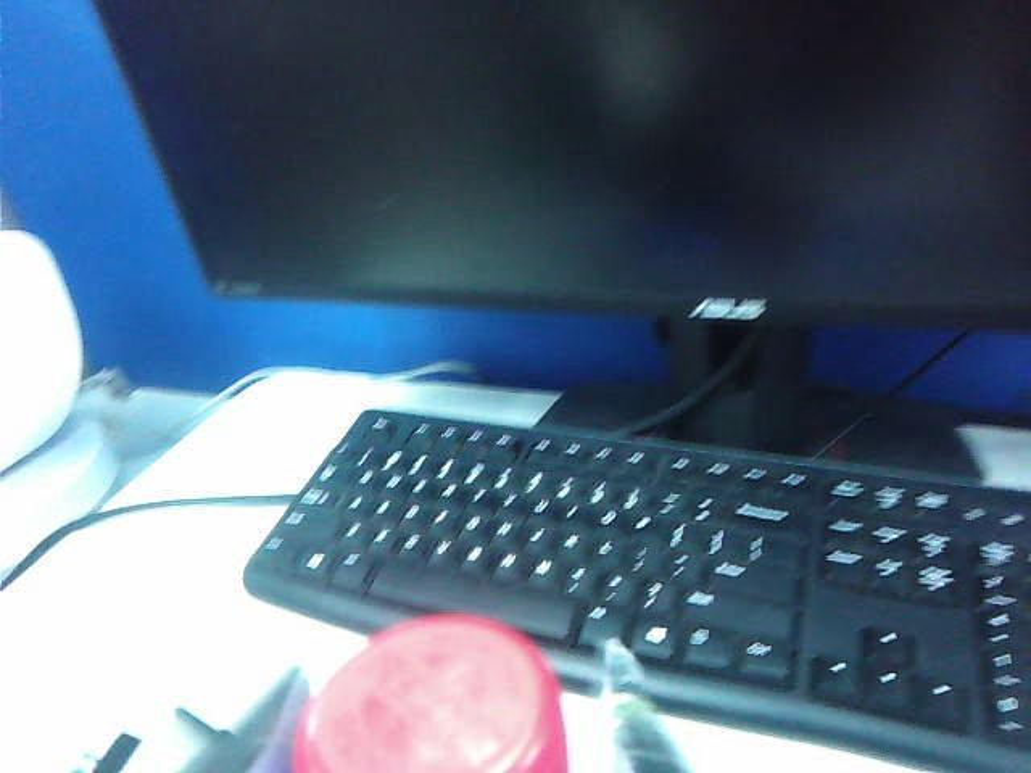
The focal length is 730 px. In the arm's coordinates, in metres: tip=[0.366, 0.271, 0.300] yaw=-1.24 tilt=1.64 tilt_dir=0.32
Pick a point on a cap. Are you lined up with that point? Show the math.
Cap: pixel (435, 698)
Going straight down, the gripper lands at: (456, 669)
Offset right in the picture ≈ 0.001 m
Offset up in the picture ≈ -0.011 m
Picture right, in the arm's axes = (cos(yaw), sin(yaw)) = (cos(-1.24), sin(-1.24)) = (0.325, -0.946)
Picture up, in the arm's axes = (-sin(yaw), cos(yaw)) = (0.946, 0.325)
Move = offset right × picture right + offset up × picture up = 0.001 × (0.325, -0.946) + (-0.011) × (0.946, 0.325) = (-0.010, -0.005) m
New position = tip + move = (0.366, 0.271) + (-0.010, -0.005) = (0.356, 0.266) m
Length of the move = √((-0.010)² + (-0.005)²) = 0.011 m
Lined up (within 0.02 m)? 0.011 < 0.02, so yes
